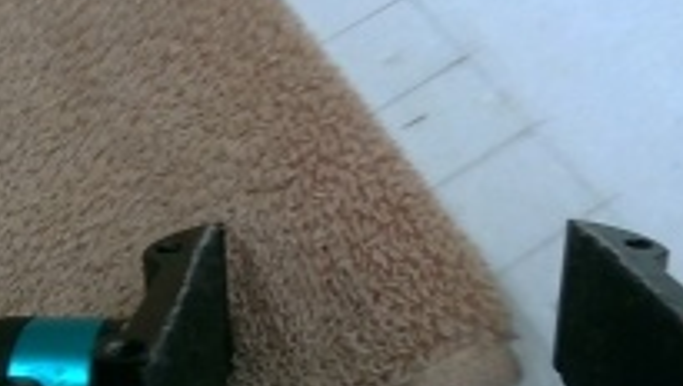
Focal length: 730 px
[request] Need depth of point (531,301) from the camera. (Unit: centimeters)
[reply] 10.3 cm.
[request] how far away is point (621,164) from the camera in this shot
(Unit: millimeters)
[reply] 130 mm.
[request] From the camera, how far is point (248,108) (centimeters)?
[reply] 12.4 cm.
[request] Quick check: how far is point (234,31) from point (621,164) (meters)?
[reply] 0.073 m.
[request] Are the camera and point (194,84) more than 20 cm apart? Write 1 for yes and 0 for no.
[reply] 0
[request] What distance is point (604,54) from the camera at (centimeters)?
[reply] 14.1 cm.
